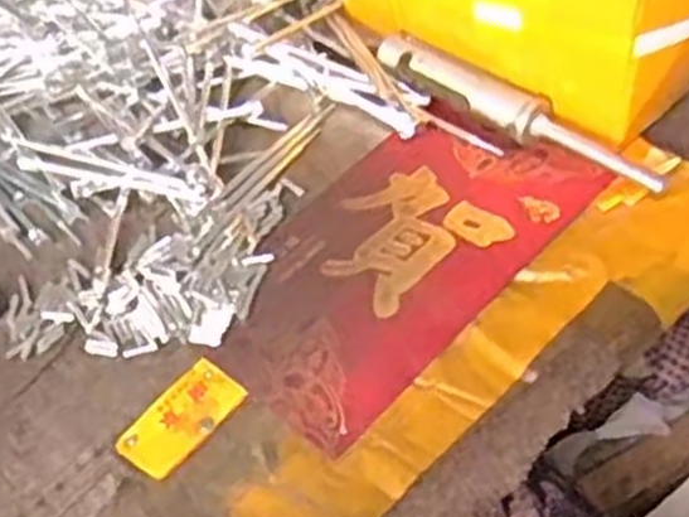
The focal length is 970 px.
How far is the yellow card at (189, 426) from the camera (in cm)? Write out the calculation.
Opposite edges: (226, 373), (132, 467)
True span ≈ 4.7 cm
Apparent span = √((226 − 132)² + (467 − 373)²) = 133 px
Depth = focal length × true span / apparent span = 970 × 4.7 / 133 = 34.3 cm
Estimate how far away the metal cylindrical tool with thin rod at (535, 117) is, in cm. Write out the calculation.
Opposite edges: (378, 44), (666, 189)
True span ≈ 13.0 cm
Apparent span = √((666 − 378)² + (189 − 44)²) = 322 px
Depth = focal length × true span / apparent span = 970 × 13.0 / 322 = 39.2 cm
